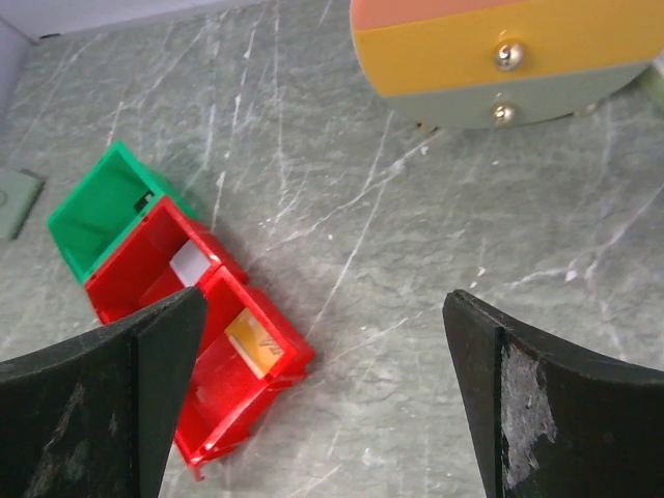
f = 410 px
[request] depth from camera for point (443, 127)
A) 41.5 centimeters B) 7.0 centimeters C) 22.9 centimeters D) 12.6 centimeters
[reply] A)
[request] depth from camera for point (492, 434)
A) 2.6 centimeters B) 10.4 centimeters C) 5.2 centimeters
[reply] B)
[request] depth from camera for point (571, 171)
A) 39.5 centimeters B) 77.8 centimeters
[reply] A)
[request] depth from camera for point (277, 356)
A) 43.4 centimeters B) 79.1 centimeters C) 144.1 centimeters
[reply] A)
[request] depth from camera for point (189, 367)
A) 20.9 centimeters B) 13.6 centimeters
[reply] B)
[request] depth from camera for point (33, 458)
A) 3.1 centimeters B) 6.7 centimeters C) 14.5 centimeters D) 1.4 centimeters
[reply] B)
